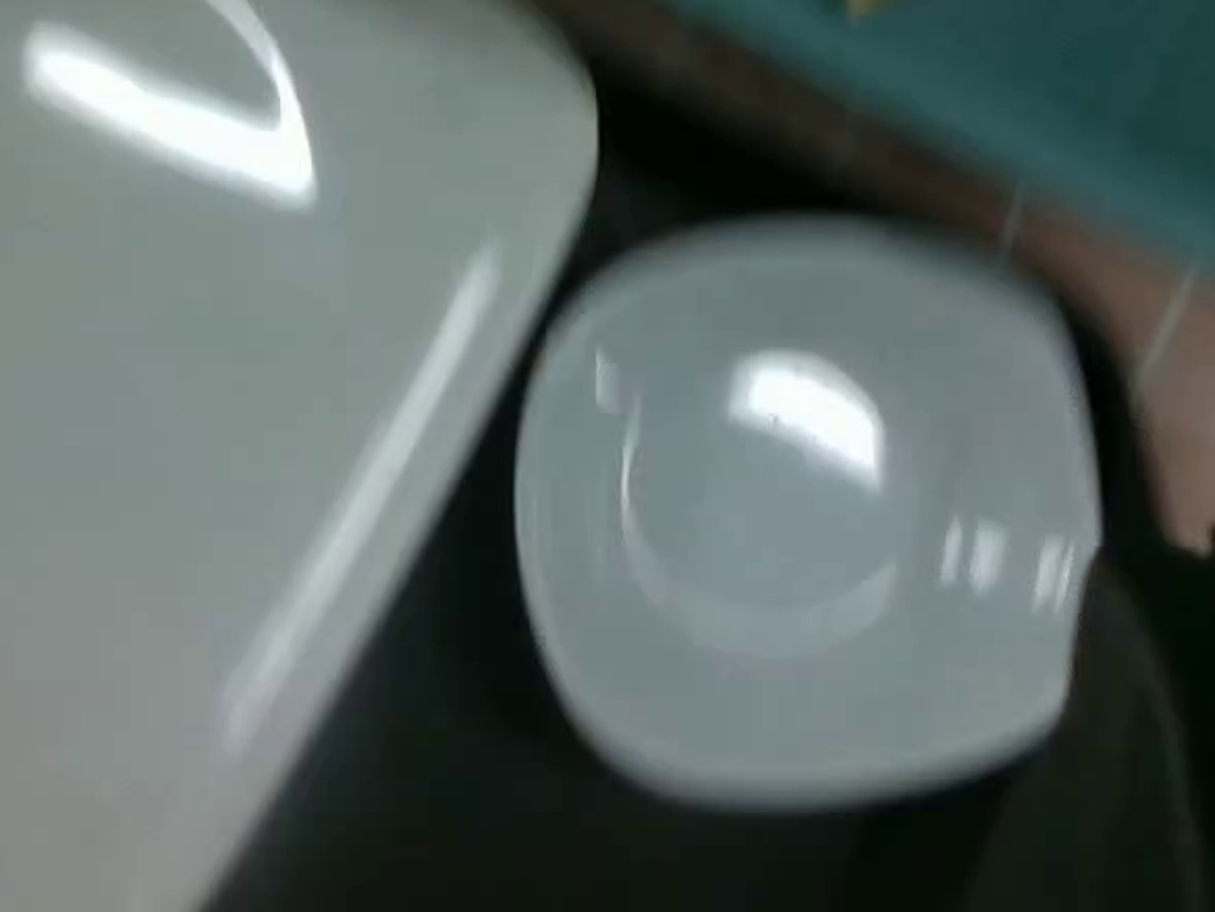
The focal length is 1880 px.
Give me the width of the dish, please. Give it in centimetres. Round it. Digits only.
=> 12
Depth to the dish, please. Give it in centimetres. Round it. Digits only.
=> 38
